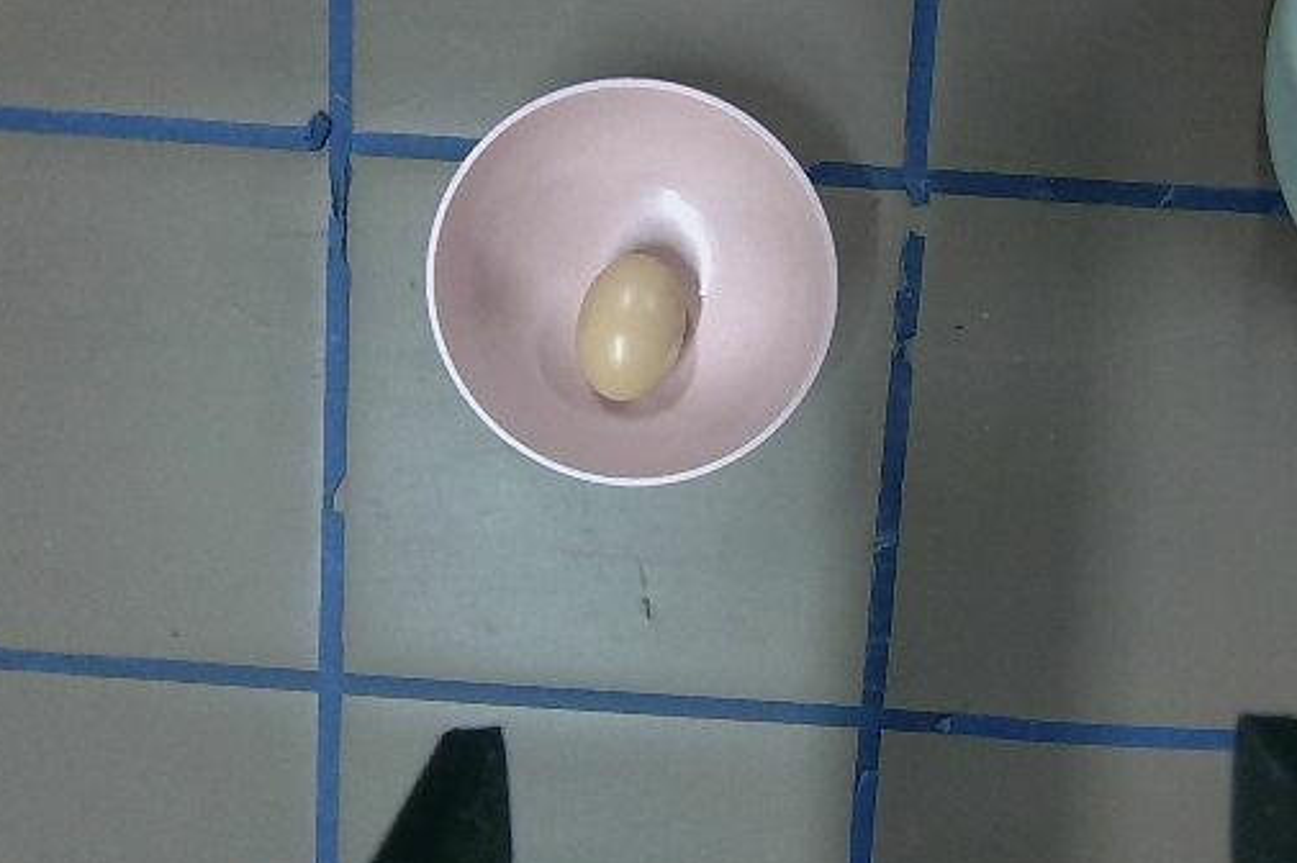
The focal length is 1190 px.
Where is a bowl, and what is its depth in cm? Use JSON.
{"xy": [604, 170], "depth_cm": 48.4}
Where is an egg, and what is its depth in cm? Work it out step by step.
Location: (635, 312)
Edge pixels: (608, 396), (655, 257)
Size in the image = sqrt((655 - 608)^2 + (396 - 257)^2) = 147 px
Actual size: about 5.8 cm
Distance = focal length * actual size / size in the image = 1190 * 5.8 / 147 = 47.0 cm
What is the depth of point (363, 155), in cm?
49.3
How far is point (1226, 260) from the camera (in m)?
0.50
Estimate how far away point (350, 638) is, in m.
0.52
